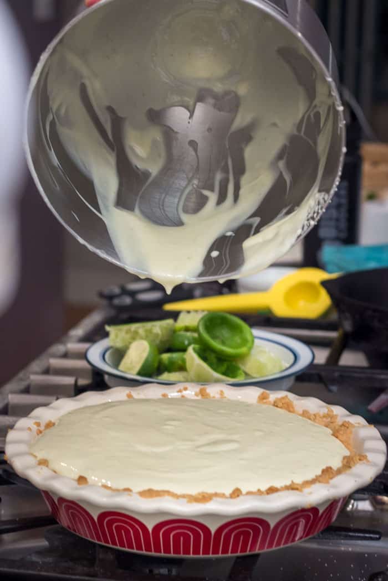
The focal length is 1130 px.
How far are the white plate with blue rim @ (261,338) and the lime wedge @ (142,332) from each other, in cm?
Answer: 11.8 centimetres
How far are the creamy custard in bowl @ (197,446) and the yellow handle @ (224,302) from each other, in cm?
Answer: 43.0 centimetres
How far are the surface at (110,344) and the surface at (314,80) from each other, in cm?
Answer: 30.1 centimetres
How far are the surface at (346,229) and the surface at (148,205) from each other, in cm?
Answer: 53.9 centimetres
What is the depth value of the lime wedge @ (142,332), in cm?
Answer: 99.9 centimetres
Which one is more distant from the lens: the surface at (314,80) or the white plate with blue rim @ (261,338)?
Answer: The white plate with blue rim @ (261,338)
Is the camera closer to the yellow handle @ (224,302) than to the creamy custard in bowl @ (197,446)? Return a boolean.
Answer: False
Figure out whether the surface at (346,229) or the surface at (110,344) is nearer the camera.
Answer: The surface at (110,344)
